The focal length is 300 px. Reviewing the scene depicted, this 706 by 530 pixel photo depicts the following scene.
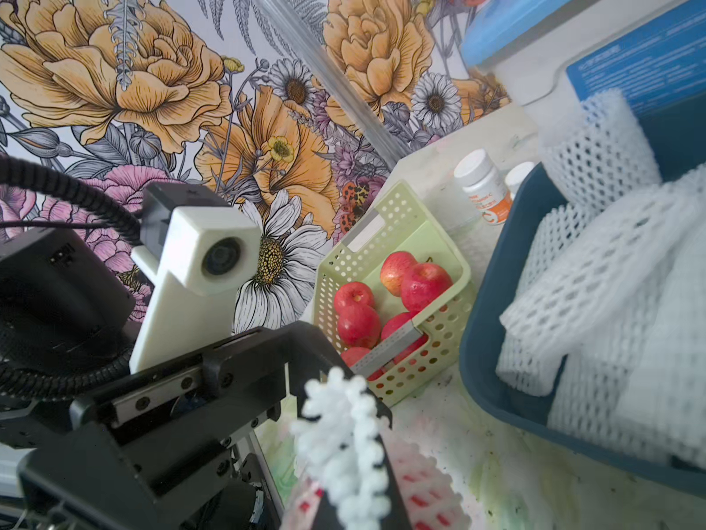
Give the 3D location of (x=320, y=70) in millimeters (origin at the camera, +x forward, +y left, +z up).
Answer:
(763, 81, 451)

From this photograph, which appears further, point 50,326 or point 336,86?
point 336,86

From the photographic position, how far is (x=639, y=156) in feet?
0.70

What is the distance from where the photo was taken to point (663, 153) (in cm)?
23.5

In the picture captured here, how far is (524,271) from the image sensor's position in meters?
0.24

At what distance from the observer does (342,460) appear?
74 mm

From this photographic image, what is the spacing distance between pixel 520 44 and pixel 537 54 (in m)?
0.02

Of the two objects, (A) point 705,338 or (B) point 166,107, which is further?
(B) point 166,107

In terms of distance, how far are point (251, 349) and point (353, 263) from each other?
37.2 cm

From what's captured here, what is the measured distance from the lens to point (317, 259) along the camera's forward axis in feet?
2.48

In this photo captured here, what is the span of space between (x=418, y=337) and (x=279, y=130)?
0.63m

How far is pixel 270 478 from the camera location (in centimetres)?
40.8

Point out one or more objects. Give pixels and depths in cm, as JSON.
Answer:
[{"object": "dark blue tub", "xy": [486, 329], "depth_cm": 22.7}]

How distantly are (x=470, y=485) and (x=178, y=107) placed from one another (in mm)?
758

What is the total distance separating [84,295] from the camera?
0.567ft

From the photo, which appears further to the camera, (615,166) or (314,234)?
(314,234)

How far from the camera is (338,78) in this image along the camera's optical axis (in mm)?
762

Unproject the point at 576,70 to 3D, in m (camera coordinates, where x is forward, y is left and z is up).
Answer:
(0.248, -0.187, 0.151)
